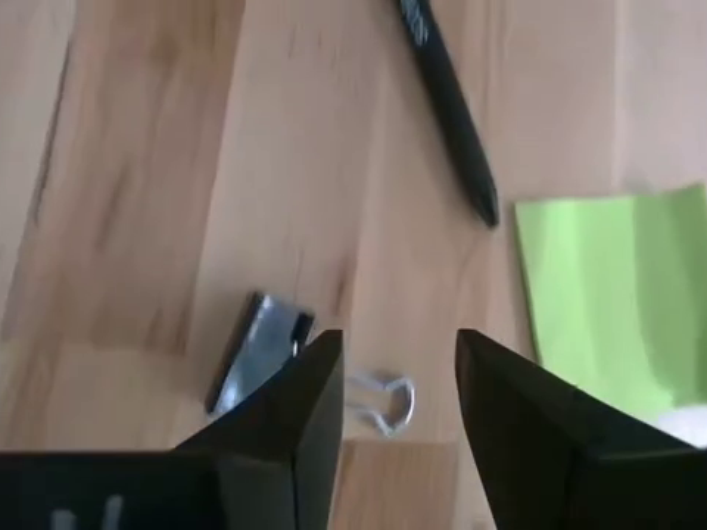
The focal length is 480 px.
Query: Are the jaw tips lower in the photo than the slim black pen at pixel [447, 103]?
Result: Yes.
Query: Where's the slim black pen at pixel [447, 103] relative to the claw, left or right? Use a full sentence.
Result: Measured against the claw, the slim black pen at pixel [447, 103] lies right.
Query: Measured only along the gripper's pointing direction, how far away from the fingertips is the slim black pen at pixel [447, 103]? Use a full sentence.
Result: The fingertips would draw level with the slim black pen at pixel [447, 103] after a forward move of 62 mm.
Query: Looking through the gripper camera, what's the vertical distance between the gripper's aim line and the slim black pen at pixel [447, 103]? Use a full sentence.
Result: Measured in the wrist cam image, the slim black pen at pixel [447, 103]'s vertical distance from the end effector's aim line is 50 mm up.
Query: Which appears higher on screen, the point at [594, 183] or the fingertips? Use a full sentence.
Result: The point at [594, 183] is higher in the frame.
